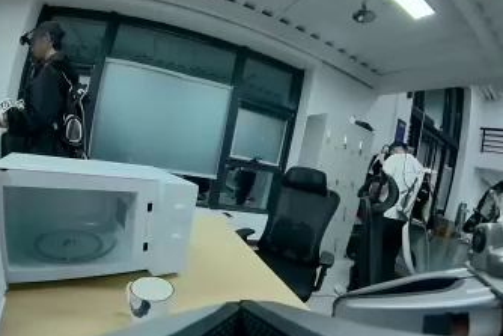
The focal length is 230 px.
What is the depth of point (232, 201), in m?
2.685
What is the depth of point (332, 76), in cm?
246.9
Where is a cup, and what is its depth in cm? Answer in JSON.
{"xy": [148, 296], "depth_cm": 35.0}
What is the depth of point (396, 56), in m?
2.059
